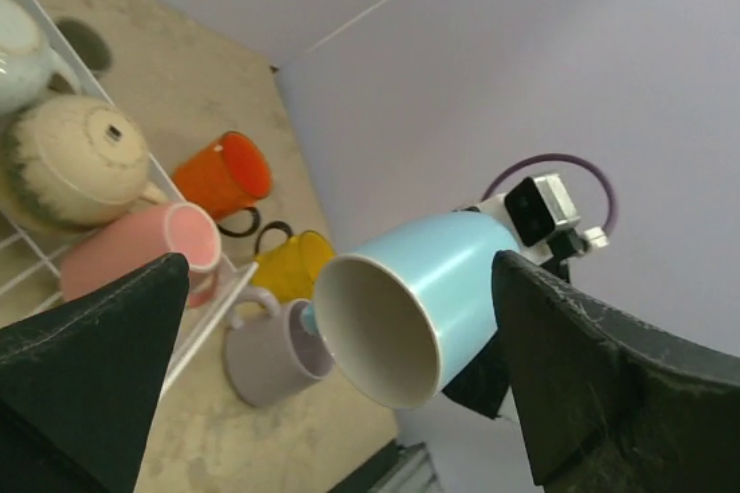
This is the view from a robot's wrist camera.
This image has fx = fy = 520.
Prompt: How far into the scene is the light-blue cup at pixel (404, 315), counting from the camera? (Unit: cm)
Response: 30.2 cm, roughly.

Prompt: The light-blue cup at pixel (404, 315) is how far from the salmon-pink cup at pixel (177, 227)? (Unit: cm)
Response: It comes to 18.4 cm.

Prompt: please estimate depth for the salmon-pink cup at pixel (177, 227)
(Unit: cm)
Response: 38.2 cm.

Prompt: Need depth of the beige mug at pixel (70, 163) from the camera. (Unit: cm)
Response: Close to 35.4 cm.

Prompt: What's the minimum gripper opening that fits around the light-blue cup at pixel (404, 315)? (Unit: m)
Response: roughly 0.076 m

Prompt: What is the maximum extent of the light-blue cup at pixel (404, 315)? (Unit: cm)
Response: My estimate is 11.8 cm.

